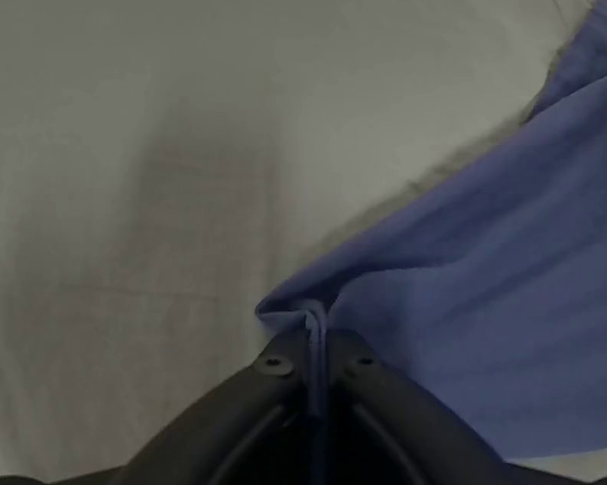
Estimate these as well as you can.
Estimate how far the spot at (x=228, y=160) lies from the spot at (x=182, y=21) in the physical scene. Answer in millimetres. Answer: About 71 mm apart.
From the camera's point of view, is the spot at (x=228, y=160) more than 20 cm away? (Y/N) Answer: N.
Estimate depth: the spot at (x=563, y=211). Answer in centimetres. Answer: Somewhere near 16.4 cm.
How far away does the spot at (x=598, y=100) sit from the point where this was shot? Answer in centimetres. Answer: Roughly 17.7 cm from the viewpoint.
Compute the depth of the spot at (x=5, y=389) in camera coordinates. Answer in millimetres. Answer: Looks like 110 mm.
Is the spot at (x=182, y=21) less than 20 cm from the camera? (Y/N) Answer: Y.
